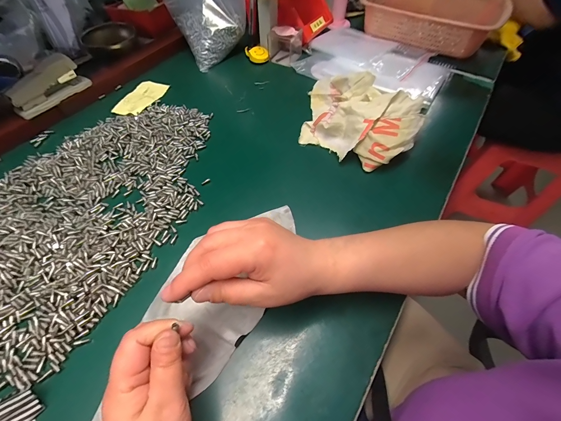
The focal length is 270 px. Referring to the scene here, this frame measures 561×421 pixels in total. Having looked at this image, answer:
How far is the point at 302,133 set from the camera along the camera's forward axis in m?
0.45

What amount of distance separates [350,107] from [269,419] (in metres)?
0.39

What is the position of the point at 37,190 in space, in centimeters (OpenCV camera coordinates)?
(-34.8, -2.9, 38.3)

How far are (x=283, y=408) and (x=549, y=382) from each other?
0.21 metres

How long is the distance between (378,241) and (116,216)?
331 millimetres

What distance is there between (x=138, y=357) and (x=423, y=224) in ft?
0.95

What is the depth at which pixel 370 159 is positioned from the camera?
1.268 feet

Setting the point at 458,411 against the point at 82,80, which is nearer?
the point at 458,411

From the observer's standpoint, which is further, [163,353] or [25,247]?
[25,247]

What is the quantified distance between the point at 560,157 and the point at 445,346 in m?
0.84

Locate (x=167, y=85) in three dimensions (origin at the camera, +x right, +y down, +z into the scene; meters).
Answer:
(-0.225, -0.248, 0.532)

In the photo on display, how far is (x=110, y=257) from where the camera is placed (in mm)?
316

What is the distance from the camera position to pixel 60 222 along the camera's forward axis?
1.133 ft

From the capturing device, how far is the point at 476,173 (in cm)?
100.0

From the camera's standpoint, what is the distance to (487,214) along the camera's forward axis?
112.4 cm

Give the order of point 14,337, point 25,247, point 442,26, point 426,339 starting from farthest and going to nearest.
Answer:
1. point 442,26
2. point 426,339
3. point 25,247
4. point 14,337

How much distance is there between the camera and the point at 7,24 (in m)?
0.58

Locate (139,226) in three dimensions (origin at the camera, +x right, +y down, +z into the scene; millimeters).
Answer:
(-181, 21, 343)

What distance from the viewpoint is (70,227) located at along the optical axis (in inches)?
13.36

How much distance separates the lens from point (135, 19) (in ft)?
1.89

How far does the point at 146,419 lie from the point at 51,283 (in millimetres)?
214

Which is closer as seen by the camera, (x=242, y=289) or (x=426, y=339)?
(x=242, y=289)

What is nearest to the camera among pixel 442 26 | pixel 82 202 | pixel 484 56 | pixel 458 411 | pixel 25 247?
pixel 458 411
